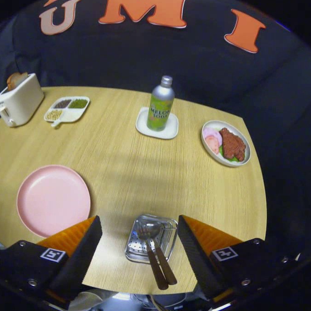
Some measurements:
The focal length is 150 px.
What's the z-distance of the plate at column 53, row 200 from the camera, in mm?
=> 270 mm
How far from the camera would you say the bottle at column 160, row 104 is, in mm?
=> 353 mm
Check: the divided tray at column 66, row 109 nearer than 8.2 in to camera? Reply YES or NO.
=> NO
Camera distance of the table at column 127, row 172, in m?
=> 0.359 m
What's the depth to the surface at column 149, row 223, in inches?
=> 10.7 in
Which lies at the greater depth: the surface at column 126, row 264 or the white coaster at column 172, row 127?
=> the white coaster at column 172, row 127
